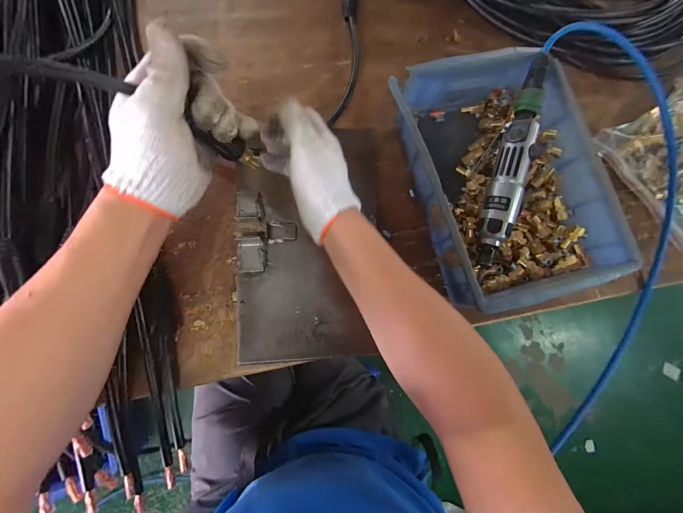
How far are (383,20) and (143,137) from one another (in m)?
0.435

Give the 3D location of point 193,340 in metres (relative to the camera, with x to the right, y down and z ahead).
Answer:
(-0.176, 0.100, 0.355)

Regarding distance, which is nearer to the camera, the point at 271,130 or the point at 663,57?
the point at 271,130

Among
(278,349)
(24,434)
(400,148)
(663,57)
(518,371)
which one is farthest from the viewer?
(518,371)

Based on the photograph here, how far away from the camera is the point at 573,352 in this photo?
115.8 cm

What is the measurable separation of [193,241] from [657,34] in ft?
2.605

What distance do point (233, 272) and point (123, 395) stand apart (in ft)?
0.578

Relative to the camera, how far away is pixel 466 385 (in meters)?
0.260

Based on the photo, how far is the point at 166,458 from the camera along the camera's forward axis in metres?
0.334

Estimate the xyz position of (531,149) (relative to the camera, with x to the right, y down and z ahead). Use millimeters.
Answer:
(222, -124, 349)

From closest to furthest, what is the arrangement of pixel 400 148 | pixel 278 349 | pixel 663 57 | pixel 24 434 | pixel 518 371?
1. pixel 24 434
2. pixel 278 349
3. pixel 400 148
4. pixel 663 57
5. pixel 518 371

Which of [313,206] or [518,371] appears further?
[518,371]

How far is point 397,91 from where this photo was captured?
346 mm

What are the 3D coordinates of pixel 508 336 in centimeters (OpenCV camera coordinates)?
(63.1, 30.1, 113.0)

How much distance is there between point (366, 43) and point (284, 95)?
0.161 meters

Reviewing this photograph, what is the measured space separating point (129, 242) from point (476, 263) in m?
0.360

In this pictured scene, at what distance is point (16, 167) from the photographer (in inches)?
13.09

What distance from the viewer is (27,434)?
0.717 ft

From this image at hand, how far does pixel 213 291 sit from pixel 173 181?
0.523 ft

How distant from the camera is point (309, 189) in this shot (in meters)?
0.284

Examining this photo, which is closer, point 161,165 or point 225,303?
point 161,165

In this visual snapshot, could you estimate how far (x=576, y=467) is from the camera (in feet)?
4.410

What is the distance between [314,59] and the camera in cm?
43.6
